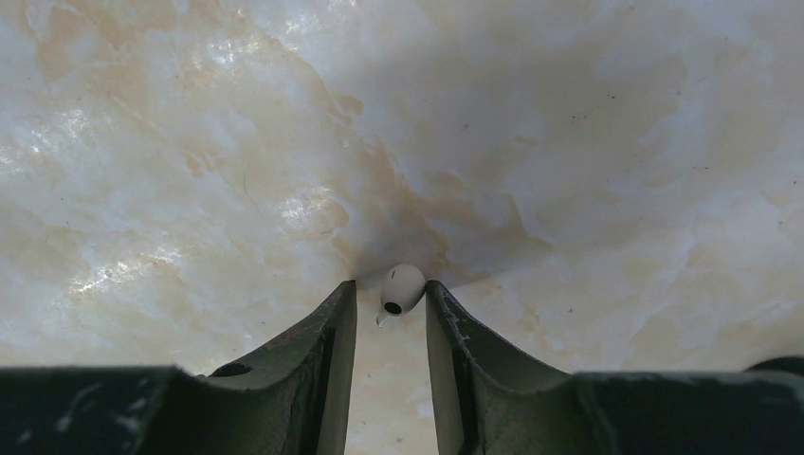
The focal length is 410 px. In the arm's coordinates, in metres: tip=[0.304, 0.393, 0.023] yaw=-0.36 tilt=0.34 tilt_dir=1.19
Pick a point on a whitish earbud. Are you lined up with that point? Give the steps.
Whitish earbud: pixel (403, 283)
Where the gripper would land: (391, 286)
Offset right in the image: about 0.005 m
Offset up in the image: about 0.004 m
Image right, in the arm's axes = (cos(yaw), sin(yaw)) = (cos(-0.36), sin(-0.36)) = (0.936, -0.352)
Image up, in the arm's axes = (-sin(yaw), cos(yaw)) = (0.352, 0.936)
Move = offset right * image right + offset up * image up = 0.005 * (0.936, -0.352) + 0.004 * (0.352, 0.936) = (0.006, 0.002) m
New position = tip + move = (0.304, 0.393) + (0.006, 0.002) = (0.310, 0.395) m
Length of the move = sqrt(0.006^2 + 0.002^2) = 0.006 m
Lined up (within 0.02 m)? 0.006 < 0.02, so yes
